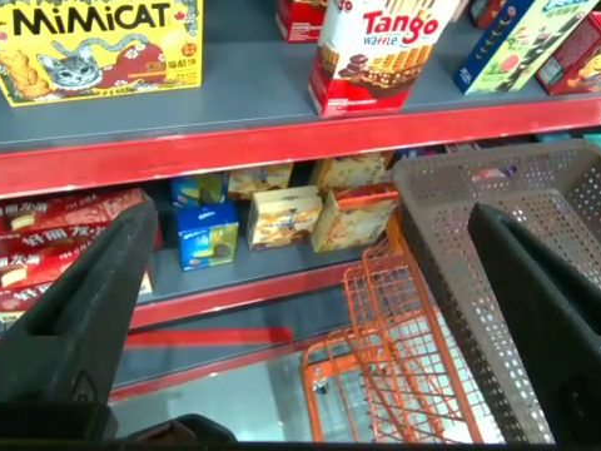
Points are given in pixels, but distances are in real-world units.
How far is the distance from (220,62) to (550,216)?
1.711 feet

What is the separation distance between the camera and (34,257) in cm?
59.2

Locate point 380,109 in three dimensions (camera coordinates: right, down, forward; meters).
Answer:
(0.085, -0.125, 0.443)

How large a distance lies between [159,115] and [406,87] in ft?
0.82

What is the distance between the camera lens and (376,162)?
80.0 centimetres

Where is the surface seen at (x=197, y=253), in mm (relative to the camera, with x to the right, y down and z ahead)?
(-182, 50, 719)

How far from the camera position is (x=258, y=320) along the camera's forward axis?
116.7 centimetres

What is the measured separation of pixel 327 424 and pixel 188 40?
3.537 ft

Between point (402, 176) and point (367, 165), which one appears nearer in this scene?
point (402, 176)

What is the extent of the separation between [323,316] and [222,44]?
0.91m

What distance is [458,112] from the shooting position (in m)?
0.49

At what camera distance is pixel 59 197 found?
649 millimetres

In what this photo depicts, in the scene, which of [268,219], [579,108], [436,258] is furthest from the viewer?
[268,219]

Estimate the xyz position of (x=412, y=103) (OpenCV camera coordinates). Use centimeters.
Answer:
(12.9, -14.1, 47.6)

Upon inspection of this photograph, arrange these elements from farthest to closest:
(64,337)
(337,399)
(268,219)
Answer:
(337,399) > (268,219) > (64,337)

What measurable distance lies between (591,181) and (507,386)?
1.315ft

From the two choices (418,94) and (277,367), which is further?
(277,367)

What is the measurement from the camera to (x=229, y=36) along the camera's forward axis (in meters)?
0.47

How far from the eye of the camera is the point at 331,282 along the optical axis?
2.811 feet

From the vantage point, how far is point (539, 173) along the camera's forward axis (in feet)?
2.02

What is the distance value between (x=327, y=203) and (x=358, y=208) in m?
0.06

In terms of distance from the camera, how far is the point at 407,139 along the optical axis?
484 mm

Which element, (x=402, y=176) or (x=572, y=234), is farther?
(x=572, y=234)
